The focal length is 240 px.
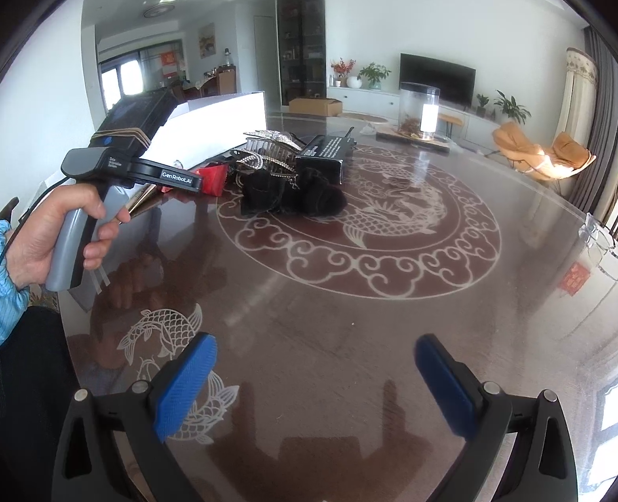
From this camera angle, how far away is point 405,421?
0.104 metres

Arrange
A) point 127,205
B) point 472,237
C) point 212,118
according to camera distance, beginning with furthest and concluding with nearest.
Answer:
point 212,118 > point 127,205 > point 472,237

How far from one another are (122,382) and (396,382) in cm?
18.9

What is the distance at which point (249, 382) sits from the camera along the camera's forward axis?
0.128 metres

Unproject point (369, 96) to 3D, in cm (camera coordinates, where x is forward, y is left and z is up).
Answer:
(249.0, -72.9, 190.3)

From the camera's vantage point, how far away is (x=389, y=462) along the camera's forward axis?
0.087 metres

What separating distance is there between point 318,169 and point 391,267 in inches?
6.27

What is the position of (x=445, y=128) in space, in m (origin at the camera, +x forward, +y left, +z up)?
(2.101, -1.457, 1.355)

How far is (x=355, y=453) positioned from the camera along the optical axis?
0.094m

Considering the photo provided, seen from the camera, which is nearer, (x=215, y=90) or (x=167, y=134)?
(x=167, y=134)

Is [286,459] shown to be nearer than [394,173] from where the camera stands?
Yes

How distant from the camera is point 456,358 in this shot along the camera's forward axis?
12.9 cm

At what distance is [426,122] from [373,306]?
1.435ft

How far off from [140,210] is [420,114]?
0.531m

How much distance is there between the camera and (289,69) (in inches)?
113.67

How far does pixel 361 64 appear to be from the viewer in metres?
2.389

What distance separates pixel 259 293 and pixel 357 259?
0.277ft

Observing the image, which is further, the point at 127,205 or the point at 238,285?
the point at 127,205

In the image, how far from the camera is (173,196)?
0.308m

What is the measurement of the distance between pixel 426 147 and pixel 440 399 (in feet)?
1.605

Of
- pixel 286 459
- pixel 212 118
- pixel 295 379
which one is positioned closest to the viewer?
pixel 286 459

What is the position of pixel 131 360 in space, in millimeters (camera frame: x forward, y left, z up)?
(132, 133, -79)

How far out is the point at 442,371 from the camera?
7.8 centimetres
